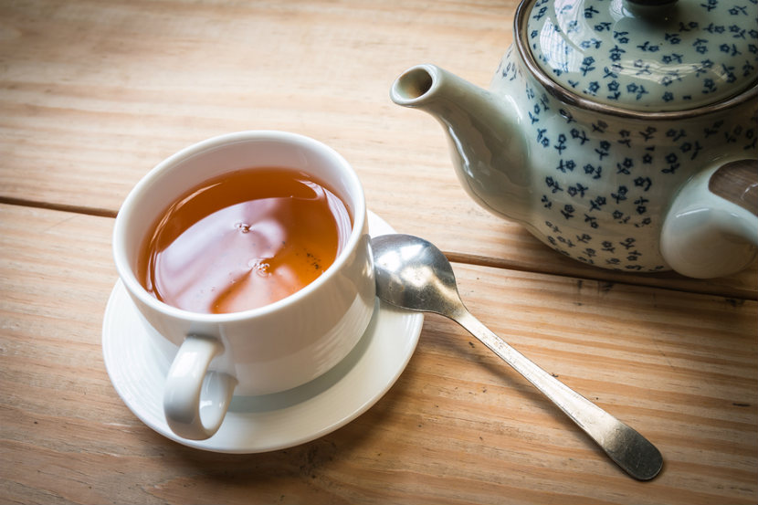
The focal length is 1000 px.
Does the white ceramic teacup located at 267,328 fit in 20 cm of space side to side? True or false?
true
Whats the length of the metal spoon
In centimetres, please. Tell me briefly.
15.6 cm end to end.
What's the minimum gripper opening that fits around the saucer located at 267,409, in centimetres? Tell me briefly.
Approximately 11.3 cm.
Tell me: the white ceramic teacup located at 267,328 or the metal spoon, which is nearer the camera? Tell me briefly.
The white ceramic teacup is closer.
